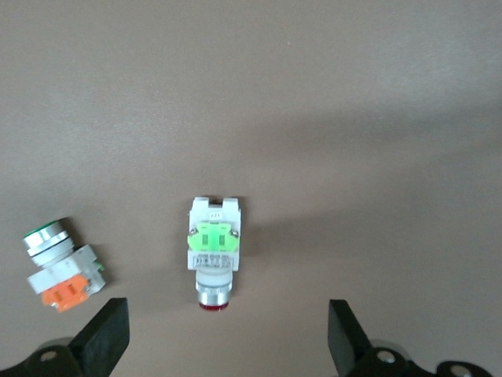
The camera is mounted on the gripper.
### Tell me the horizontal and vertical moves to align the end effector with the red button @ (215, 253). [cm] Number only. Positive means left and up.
1.4, 0.9

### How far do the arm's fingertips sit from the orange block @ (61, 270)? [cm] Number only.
14.7

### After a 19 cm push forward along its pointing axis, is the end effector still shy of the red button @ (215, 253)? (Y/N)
N

